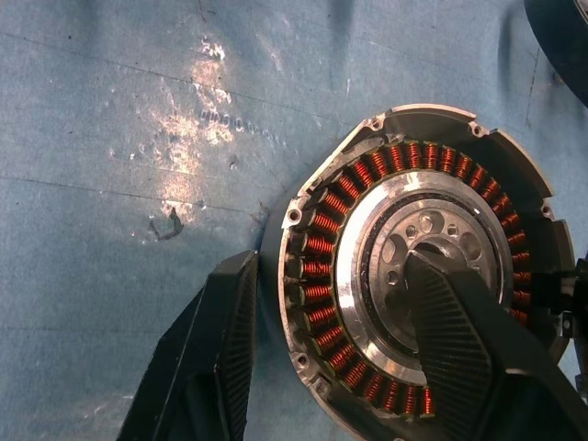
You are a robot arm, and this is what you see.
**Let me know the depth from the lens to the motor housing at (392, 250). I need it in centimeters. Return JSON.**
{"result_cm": 10.8}

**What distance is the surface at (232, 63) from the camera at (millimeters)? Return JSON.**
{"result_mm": 116}

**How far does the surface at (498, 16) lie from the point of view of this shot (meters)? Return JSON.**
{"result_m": 0.163}

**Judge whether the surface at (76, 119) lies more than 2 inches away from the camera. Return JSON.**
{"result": true}

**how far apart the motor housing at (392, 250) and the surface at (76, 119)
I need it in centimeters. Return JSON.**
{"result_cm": 9.7}

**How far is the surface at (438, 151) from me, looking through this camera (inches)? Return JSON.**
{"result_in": 4.4}

